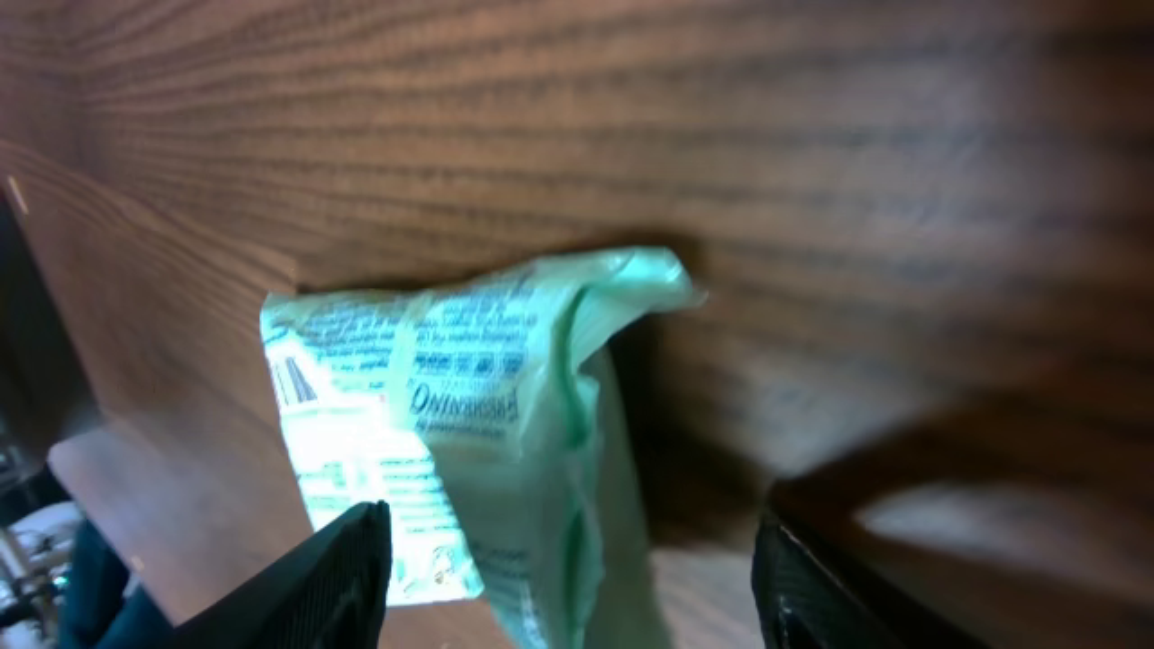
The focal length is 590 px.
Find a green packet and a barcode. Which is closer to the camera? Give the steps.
Green packet: at (446, 384), depth ≈ 8.7 cm
Barcode: at (291, 384), depth ≈ 11.8 cm
Compare the depths: 8.7 < 11.8
Closer to the camera: green packet
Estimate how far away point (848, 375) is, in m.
0.082
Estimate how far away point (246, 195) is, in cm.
16.8
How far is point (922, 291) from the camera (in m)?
0.073
